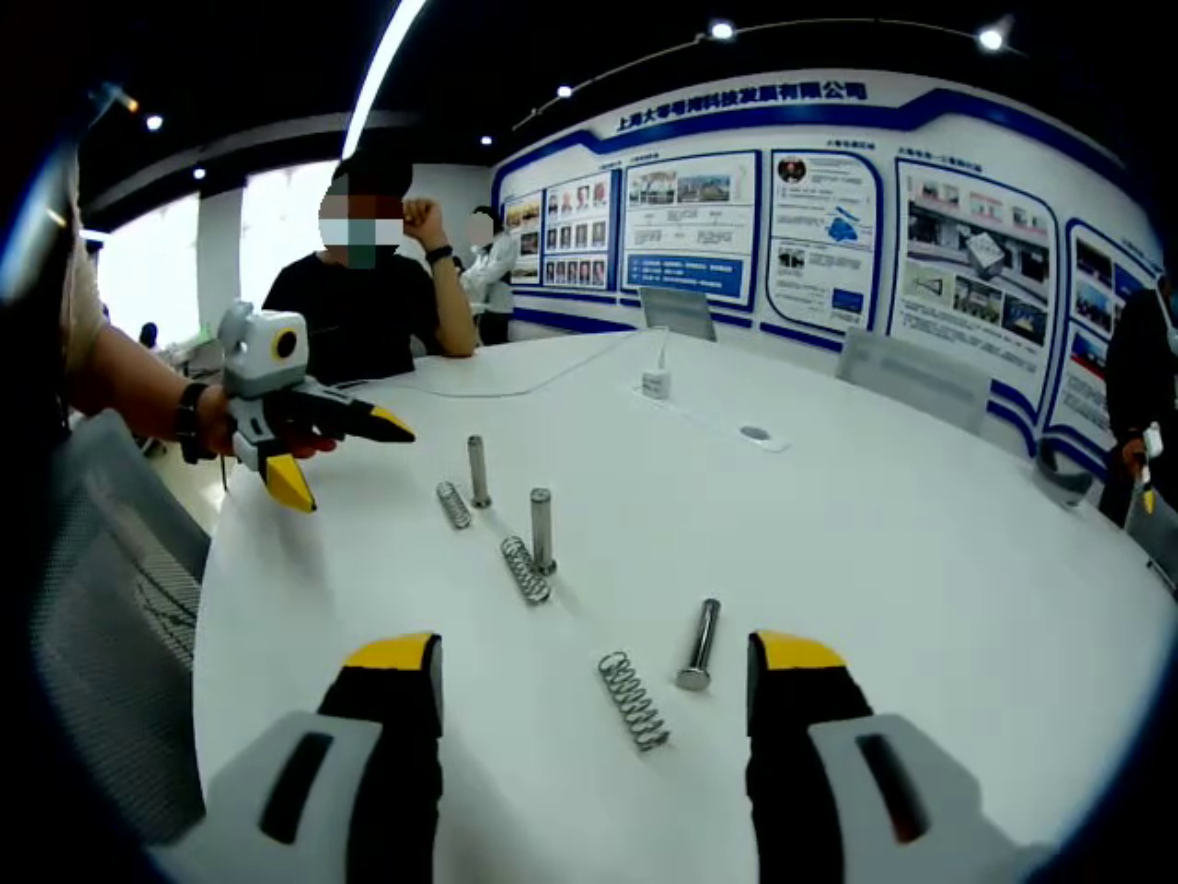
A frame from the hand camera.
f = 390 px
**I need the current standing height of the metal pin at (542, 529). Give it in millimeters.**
56

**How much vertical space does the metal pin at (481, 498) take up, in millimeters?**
53

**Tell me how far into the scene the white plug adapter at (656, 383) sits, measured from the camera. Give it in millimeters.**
543

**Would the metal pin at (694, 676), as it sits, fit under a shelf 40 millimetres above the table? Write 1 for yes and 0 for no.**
1

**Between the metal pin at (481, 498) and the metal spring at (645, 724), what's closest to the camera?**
metal spring

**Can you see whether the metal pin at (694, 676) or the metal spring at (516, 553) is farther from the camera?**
metal spring

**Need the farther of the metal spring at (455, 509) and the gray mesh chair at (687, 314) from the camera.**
gray mesh chair

